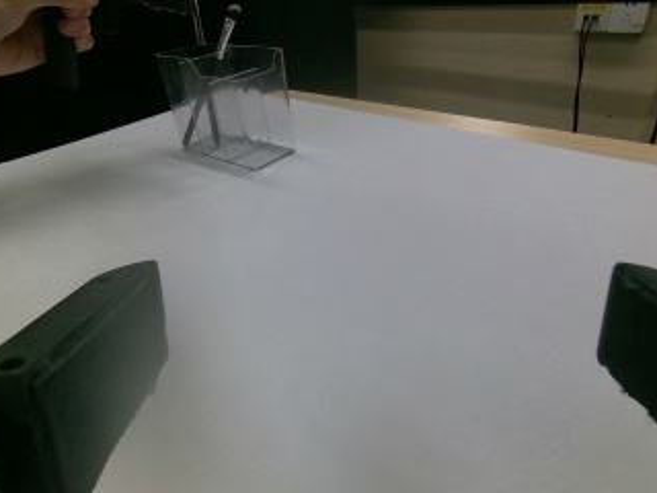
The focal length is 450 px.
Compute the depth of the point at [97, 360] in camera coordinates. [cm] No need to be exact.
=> approximately 7 centimetres
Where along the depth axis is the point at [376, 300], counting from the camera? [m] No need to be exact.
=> approximately 0.26 metres
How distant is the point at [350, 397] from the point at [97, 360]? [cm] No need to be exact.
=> approximately 15 centimetres
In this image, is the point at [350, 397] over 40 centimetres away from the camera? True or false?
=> false
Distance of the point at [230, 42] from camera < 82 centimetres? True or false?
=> false
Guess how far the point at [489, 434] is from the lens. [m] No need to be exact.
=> approximately 0.18 metres
